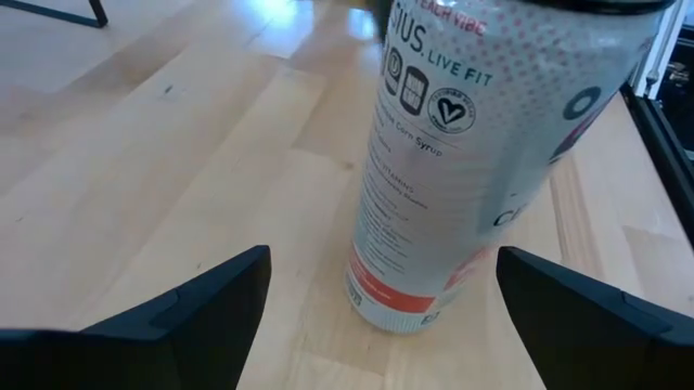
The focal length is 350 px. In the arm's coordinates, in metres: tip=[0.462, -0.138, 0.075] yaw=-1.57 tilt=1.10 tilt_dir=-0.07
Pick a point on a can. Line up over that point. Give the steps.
Can: at (504, 69)
Spot straight below the gripper: (348, 351)
Offset right in the picture ≈ 0.012 m
Offset up in the picture ≈ 0.004 m
Picture right, in the arm's axes = (cos(yaw), sin(yaw)) = (cos(-1.57), sin(-1.57)) = (0.001, -1.000)
Picture up, in the arm's axes = (-sin(yaw), cos(yaw)) = (1.000, 0.001)
Move = offset right × picture right + offset up × picture up = 0.012 × (0.001, -1.000) + 0.004 × (1.000, 0.001) = (0.004, -0.012) m
New position = tip + move = (0.462, -0.138) + (0.004, -0.012) = (0.466, -0.150) m
Length of the move = √(0.004² + (-0.012)²) = 0.013 m
Lined up already (within 0.02 m)? 0.013 < 0.02, so yes
